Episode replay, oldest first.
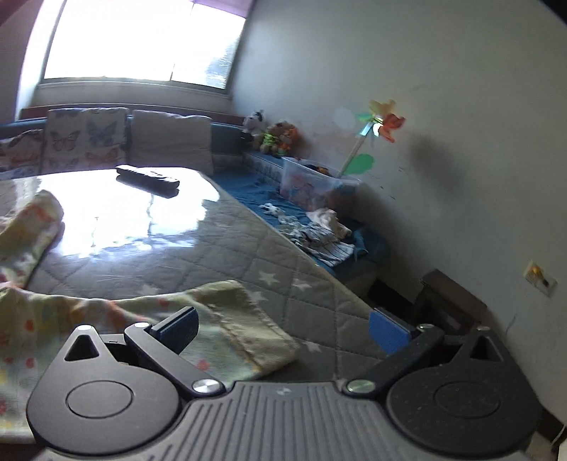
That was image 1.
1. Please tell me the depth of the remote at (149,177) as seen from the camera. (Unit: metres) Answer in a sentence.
In camera coordinates, the remote at (149,177) has a depth of 0.447 m.
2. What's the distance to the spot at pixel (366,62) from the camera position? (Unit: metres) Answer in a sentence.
Measured from the camera, the spot at pixel (366,62) is 1.279 m away.
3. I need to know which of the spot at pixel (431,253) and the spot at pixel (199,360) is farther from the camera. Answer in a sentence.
In this photo, of the spot at pixel (431,253) and the spot at pixel (199,360), the more distant one is the spot at pixel (431,253).
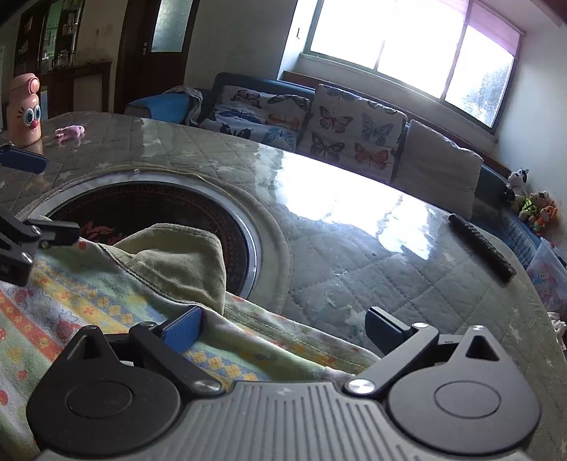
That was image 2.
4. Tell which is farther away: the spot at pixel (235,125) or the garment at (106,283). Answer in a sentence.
Of the two, the spot at pixel (235,125) and the garment at (106,283), the farther is the spot at pixel (235,125).
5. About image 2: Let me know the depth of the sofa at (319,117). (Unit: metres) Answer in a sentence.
In camera coordinates, the sofa at (319,117) has a depth of 1.470 m.
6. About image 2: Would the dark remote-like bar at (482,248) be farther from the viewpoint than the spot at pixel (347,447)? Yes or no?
Yes.
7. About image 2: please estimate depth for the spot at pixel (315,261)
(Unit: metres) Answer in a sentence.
In camera coordinates, the spot at pixel (315,261) has a depth of 0.242 m.
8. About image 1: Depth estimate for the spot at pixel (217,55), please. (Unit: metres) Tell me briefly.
The spot at pixel (217,55) sits 2.208 m from the camera.
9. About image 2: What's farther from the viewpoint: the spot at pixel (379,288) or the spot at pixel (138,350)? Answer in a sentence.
Comparing how far the spot at pixel (379,288) and the spot at pixel (138,350) are from the camera, the farther is the spot at pixel (379,288).
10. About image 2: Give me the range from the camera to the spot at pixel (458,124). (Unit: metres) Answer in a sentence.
The spot at pixel (458,124) appears at a camera distance of 1.866 m.
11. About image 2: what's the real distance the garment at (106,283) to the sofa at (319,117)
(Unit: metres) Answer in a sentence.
A string stretched from the garment at (106,283) to the sofa at (319,117) would measure 1.589 m.
